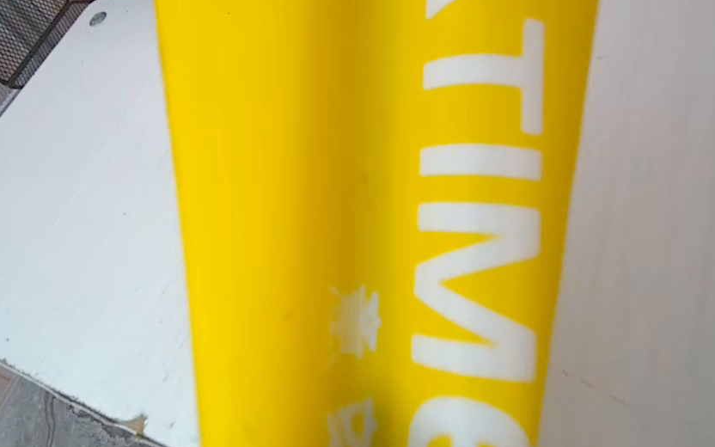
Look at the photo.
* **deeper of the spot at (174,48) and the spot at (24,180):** spot at (24,180)
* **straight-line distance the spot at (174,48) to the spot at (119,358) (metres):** 0.171
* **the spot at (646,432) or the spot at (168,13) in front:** spot at (168,13)
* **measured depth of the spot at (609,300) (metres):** 0.160
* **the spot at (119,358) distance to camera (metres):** 0.207
